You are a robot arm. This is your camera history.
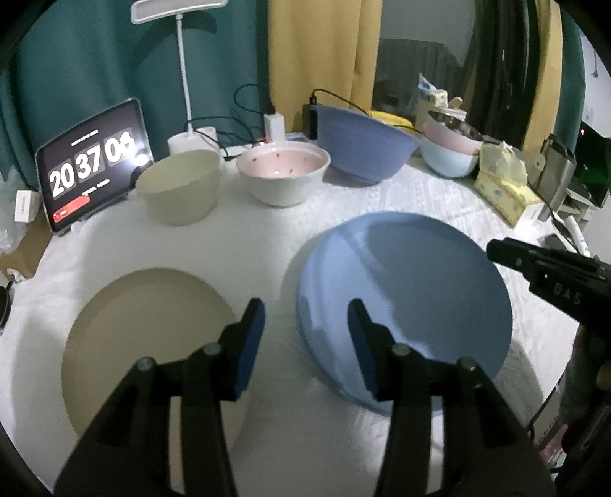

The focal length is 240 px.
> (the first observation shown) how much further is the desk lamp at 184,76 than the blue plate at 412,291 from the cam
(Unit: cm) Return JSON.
{"estimate_cm": 8.3}
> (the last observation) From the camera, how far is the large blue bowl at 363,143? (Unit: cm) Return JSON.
{"estimate_cm": 26.1}
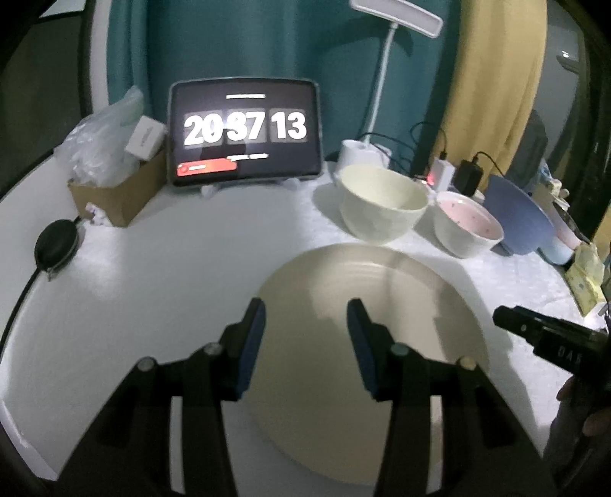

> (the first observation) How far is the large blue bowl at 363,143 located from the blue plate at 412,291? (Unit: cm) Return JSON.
{"estimate_cm": 18.1}
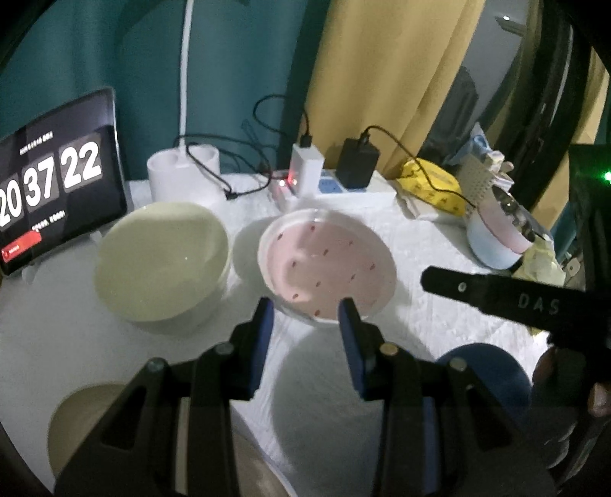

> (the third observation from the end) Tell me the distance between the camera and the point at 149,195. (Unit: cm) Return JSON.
{"estimate_cm": 22.0}
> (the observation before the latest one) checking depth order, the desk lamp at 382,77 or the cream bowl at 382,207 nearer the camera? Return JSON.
{"estimate": "cream bowl"}
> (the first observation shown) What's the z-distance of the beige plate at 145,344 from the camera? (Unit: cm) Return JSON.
{"estimate_cm": 15.8}
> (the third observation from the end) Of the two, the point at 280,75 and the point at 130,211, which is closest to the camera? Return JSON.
{"estimate": "point at 130,211"}
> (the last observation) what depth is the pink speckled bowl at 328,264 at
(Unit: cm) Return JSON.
{"estimate_cm": 24.9}
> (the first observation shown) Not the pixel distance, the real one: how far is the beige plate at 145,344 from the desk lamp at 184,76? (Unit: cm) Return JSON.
{"estimate_cm": 39.1}
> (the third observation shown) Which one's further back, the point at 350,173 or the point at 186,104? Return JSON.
{"estimate": "point at 350,173"}
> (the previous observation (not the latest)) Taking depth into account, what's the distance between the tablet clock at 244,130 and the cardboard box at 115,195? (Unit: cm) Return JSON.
{"estimate_cm": 21.0}
